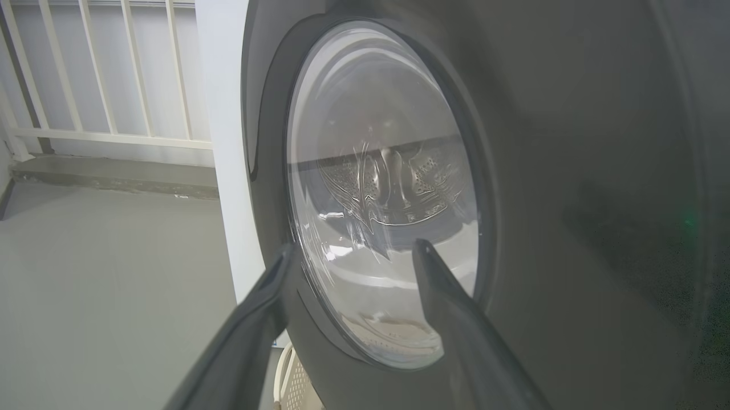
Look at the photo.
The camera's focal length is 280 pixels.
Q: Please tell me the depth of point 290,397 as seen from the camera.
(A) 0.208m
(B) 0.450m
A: (B) 0.450m
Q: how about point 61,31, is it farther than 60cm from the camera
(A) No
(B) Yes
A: (B) Yes
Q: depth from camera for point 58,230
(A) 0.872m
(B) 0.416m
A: (A) 0.872m
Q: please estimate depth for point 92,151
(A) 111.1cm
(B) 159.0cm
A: (A) 111.1cm
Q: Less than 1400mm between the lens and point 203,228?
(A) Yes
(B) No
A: (A) Yes
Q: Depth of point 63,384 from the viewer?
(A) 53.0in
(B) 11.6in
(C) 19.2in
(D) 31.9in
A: (C) 19.2in
